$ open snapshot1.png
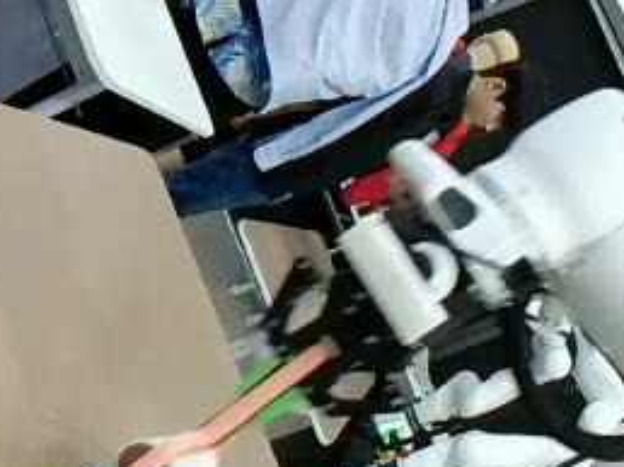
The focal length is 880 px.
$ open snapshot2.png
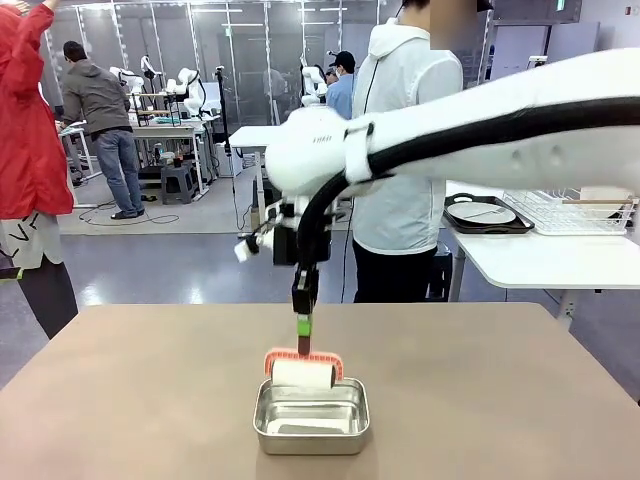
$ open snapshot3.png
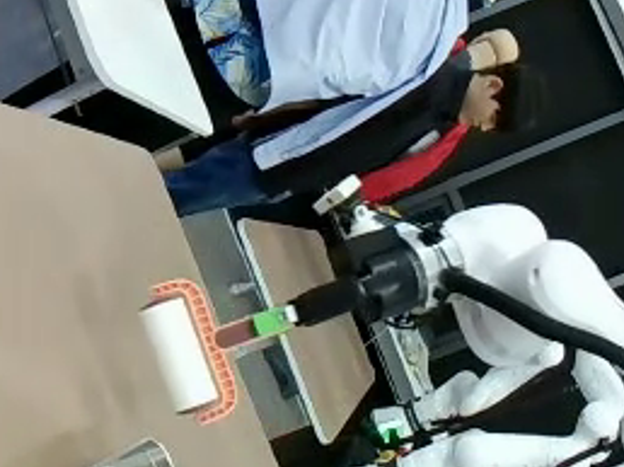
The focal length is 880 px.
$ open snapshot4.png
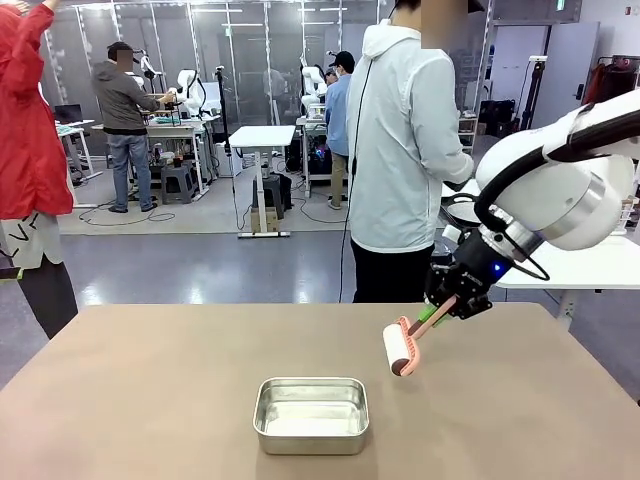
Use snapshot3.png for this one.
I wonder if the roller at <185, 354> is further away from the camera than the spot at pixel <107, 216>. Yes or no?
No
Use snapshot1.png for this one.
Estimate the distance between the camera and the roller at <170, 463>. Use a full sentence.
Measured from the camera, the roller at <170, 463> is 22.4 inches away.
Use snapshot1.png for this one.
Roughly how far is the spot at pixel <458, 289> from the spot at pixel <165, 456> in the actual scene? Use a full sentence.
The distance from the spot at pixel <458, 289> to the spot at pixel <165, 456> is 8.8 inches.
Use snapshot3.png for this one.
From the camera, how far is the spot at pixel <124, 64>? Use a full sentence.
The spot at pixel <124, 64> appears at a camera distance of 52.3 inches.
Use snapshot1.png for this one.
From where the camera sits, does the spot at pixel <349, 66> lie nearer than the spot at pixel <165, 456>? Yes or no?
No
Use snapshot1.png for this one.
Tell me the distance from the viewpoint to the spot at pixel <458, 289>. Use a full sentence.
The distance from the camera to the spot at pixel <458, 289> comes out to 22.4 inches.
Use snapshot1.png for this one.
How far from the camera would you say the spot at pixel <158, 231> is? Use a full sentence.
Judging by eye, the spot at pixel <158, 231> is 44.1 inches from the camera.
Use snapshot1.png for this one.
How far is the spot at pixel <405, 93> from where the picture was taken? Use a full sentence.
The distance from the camera to the spot at pixel <405, 93> is 82.2 inches.
